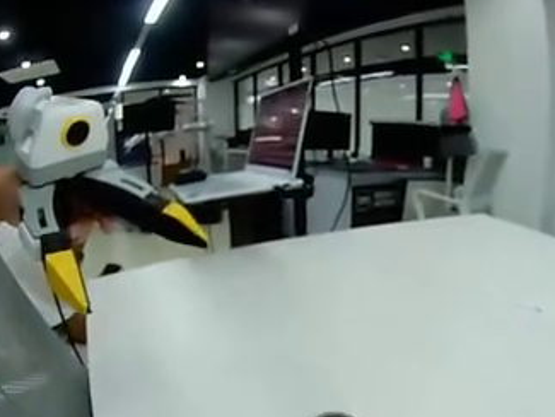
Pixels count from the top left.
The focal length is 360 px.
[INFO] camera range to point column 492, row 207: 192 cm.
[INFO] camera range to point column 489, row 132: 193 cm.
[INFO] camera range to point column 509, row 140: 182 cm.
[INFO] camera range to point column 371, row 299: 48 cm.
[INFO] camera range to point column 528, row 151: 173 cm.
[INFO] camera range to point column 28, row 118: 23 cm.
